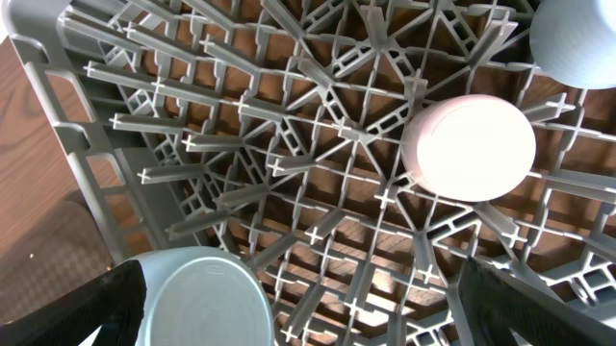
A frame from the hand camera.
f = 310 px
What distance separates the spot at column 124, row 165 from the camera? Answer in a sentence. The camera depth at the spot at column 124, row 165 is 30.5 cm.
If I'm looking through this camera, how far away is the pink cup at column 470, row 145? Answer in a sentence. Looking through the camera, the pink cup at column 470, row 145 is about 16.5 cm away.
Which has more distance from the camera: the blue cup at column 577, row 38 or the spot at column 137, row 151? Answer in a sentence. Between the spot at column 137, row 151 and the blue cup at column 577, row 38, the greater distance from the camera belongs to the spot at column 137, row 151.
